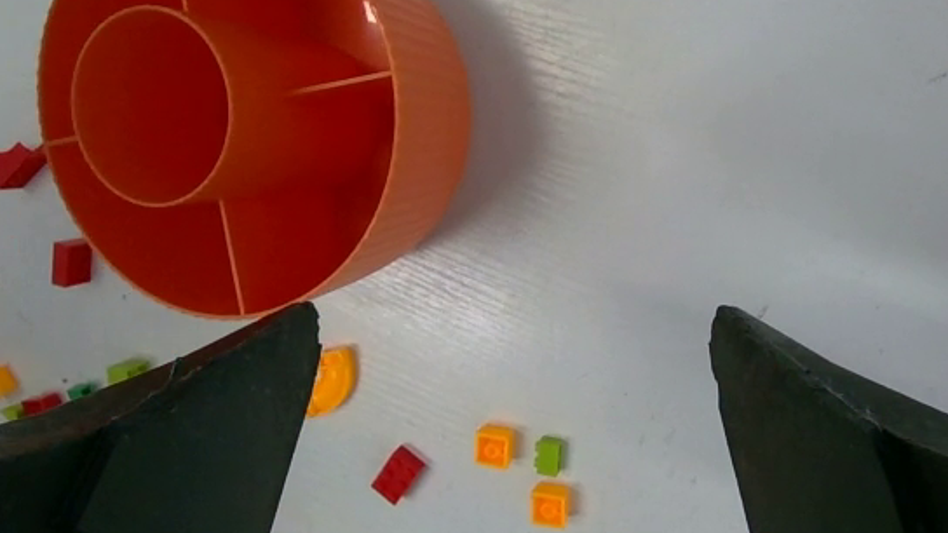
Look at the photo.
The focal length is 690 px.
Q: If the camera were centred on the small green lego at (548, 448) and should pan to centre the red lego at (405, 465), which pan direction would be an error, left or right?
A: right
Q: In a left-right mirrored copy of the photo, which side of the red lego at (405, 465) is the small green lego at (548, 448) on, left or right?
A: left
